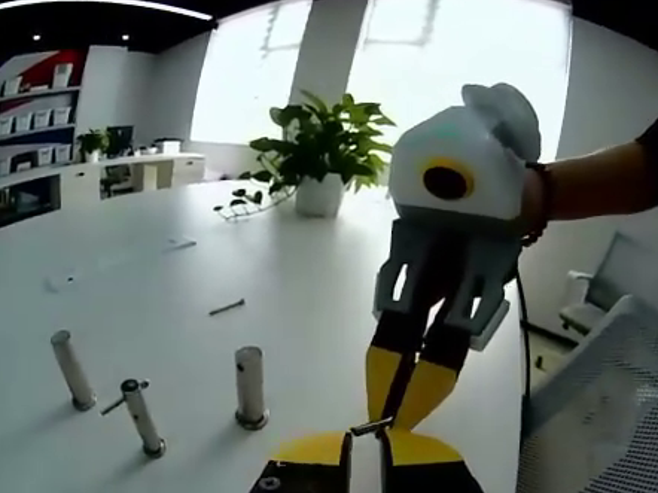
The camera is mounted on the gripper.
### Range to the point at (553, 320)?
198.3 cm

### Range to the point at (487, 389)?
27.7 cm

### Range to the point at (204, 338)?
30.1 cm

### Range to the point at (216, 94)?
364.1 cm

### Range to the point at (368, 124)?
83.4 cm

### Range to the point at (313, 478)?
6.9 cm

